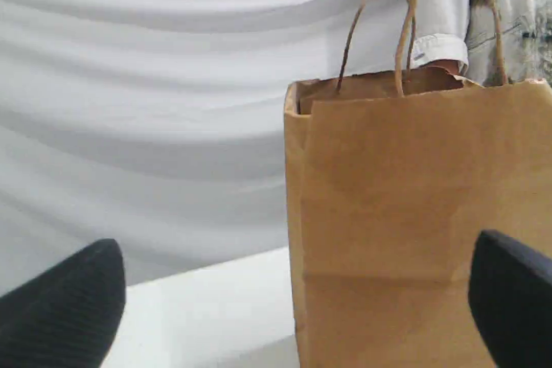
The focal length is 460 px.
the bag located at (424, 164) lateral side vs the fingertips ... Right
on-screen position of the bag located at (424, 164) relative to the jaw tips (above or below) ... Above
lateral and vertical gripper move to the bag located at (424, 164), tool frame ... Right by 3.5 in, down by 1.4 in
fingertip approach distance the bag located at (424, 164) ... 6.6 in
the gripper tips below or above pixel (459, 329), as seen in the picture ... Above
